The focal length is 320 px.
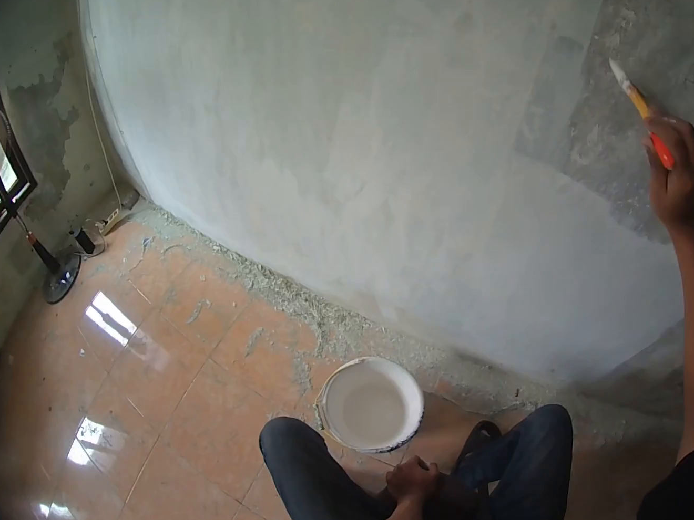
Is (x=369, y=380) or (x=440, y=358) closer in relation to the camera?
(x=369, y=380)

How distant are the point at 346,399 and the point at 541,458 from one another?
0.62 m

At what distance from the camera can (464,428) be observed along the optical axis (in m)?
0.95

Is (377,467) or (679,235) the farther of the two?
(377,467)

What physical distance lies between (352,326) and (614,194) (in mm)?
985

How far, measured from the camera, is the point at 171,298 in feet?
4.30

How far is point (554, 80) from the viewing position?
33.9 centimetres

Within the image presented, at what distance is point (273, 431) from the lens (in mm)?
507

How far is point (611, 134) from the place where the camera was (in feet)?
1.11

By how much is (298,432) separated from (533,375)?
0.88m

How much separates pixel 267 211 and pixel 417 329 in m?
0.65

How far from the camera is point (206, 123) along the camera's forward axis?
0.84 m

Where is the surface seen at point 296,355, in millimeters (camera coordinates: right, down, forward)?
(-195, 344, 1142)

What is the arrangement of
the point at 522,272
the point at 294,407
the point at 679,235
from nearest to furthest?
the point at 679,235 < the point at 522,272 < the point at 294,407

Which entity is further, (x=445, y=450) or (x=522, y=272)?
(x=445, y=450)

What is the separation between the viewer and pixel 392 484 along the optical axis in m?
0.53

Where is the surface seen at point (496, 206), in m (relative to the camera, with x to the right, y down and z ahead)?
(0.284, -0.104, 0.568)

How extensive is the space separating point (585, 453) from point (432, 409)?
2.144 feet

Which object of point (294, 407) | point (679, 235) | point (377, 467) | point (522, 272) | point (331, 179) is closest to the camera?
point (679, 235)

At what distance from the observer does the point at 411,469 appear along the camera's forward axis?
0.53 metres

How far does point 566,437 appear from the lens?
1.562 ft

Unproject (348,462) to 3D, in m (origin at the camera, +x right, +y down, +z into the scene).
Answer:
(-0.031, 0.663, 0.912)

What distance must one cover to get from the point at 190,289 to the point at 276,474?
106.6 cm
